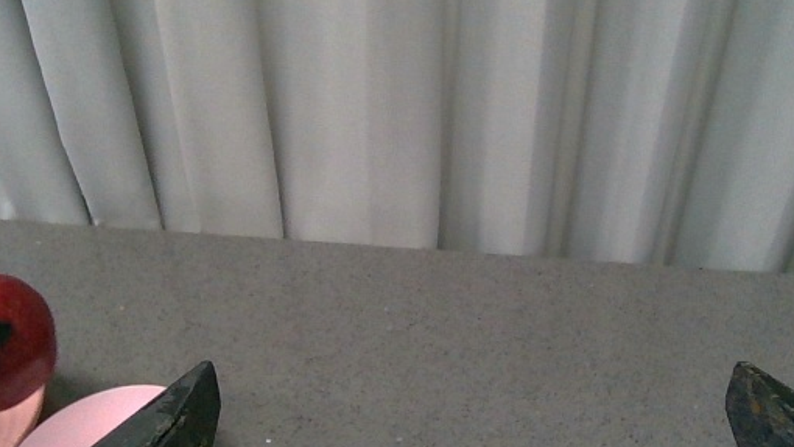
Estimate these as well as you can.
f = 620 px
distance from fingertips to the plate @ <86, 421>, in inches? Approximately 16.1 inches.
